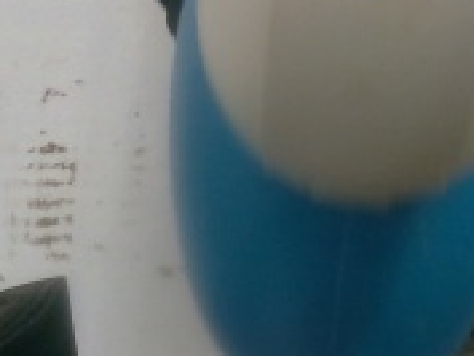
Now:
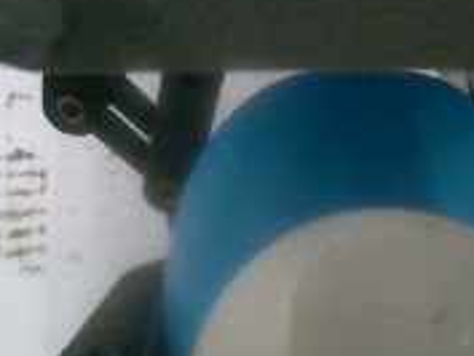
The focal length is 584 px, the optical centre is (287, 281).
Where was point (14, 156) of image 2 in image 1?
[47, 149]
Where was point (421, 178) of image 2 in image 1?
moved
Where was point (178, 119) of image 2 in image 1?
moved
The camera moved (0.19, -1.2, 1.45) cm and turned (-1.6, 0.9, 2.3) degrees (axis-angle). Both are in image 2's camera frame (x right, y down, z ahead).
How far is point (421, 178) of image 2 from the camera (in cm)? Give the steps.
Same point in image 1: it moved, so can't triangulate
Depth ~ 6.4 cm
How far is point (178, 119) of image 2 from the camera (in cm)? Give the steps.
Same point in image 1: it moved, so can't triangulate
Depth ~ 11.1 cm
